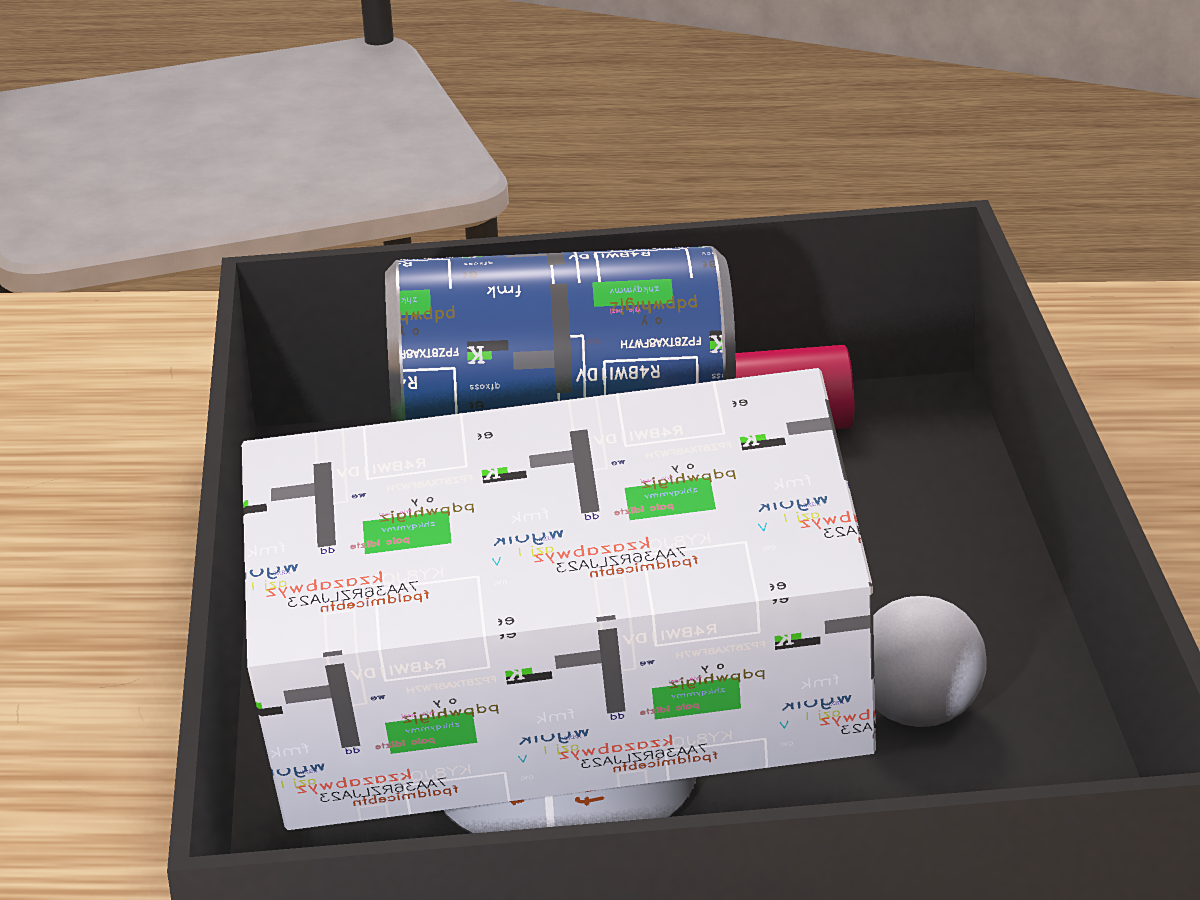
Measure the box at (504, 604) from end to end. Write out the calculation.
Physical size ≈ 17.9 cm
Edges: (247, 637), (865, 558)
Size in pixels = √((865 - 247)² + (637 - 558)²) = 623 px
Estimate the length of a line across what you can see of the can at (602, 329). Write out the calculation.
Physical size ≈ 12.1 cm
Edges: (387, 341), (733, 323)
Size in pixels = √((733 - 387)² + (341 - 323)²) = 346 px
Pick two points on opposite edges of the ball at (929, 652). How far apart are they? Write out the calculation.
Physical size ≈ 4.1 cm
Edges: (929, 597), (931, 725)
Size in pixels = √((931 - 929)² + (725 - 597)²) = 128 px
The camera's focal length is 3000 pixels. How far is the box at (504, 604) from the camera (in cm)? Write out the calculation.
Distance from the camera = focal length · physical size / size in pixels = 3000 · 17.9 / 623 = 86.2 cm
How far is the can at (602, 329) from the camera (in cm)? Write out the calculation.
Distance from the camera = focal length · physical size / size in pixels = 3000 · 12.1 / 346 = 104.9 cm
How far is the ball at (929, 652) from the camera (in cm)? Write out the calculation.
Distance from the camera = focal length · physical size / size in pixels = 3000 · 4.1 / 128 = 96.1 cm
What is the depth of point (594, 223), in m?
3.604
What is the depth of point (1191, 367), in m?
1.205
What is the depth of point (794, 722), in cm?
89.4
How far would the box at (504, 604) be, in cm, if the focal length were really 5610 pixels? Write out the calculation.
Distance from the camera = focal length · physical size / size in pixels = 5610 · 17.9 / 623 = 161.2 cm
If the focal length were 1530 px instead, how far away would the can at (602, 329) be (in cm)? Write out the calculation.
Distance from the camera = focal length · physical size / size in pixels = 1530 · 12.1 / 346 = 53.5 cm
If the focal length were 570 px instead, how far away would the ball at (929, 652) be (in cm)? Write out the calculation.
Distance from the camera = focal length · physical size / size in pixels = 570 · 4.1 / 128 = 18.3 cm
